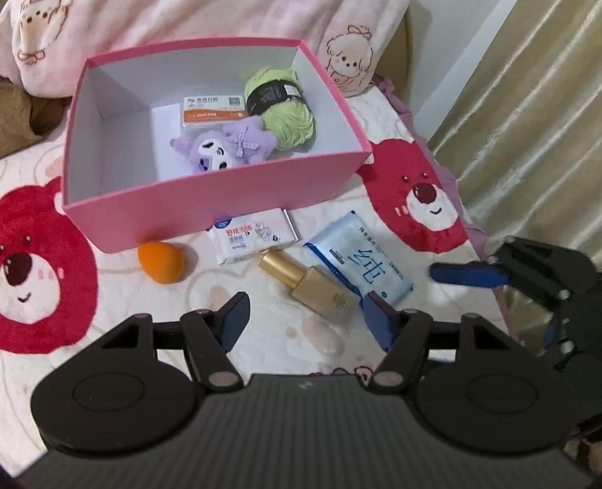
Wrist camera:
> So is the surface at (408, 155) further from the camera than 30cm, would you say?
yes
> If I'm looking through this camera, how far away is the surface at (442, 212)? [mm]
approx. 411mm
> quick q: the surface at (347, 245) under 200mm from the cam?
no
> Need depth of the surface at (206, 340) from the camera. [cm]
approx. 8cm
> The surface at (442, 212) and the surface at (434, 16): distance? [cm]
approx. 61cm
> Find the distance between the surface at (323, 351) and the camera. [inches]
approx. 11in
